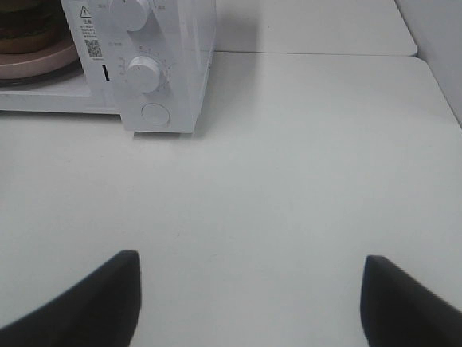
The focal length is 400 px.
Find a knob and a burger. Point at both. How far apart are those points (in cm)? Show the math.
Knob: pixel (130, 13), depth ≈ 39.6 cm
Burger: pixel (30, 23), depth ≈ 55.5 cm
Gap in the image plane ≈ 19.4 cm
Depth gap = 55.5 − 39.6 = 15.9 cm
Total distance = √(gap in the image plane² + depth gap²) = √(19.4² + 15.9²) = 25.1 cm
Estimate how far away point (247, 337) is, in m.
0.355
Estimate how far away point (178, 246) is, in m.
0.419
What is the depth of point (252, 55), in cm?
69.5
